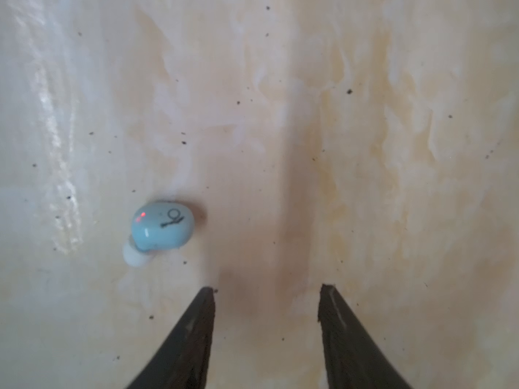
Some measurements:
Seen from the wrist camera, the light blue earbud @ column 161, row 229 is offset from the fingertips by 3.7cm left.
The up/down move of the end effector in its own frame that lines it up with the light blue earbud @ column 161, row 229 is 2.9cm up.
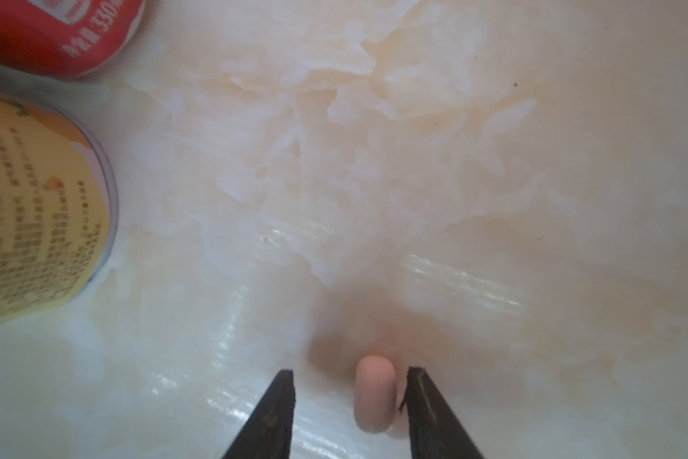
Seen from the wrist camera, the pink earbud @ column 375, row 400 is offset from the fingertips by 0.9cm right.
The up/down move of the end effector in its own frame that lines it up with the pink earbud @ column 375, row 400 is 0.7cm down.
